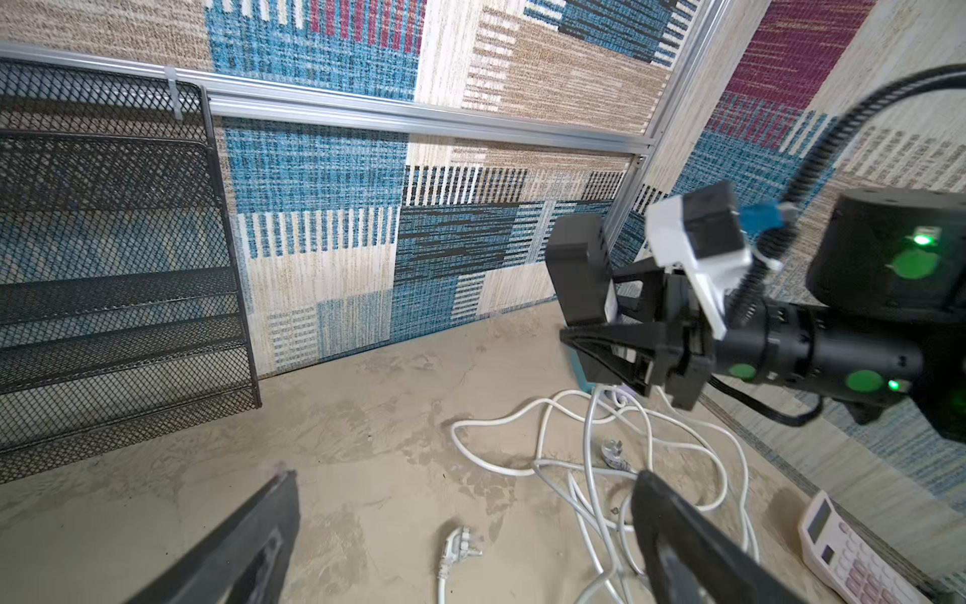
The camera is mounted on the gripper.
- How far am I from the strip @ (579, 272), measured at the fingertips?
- 7.2 in
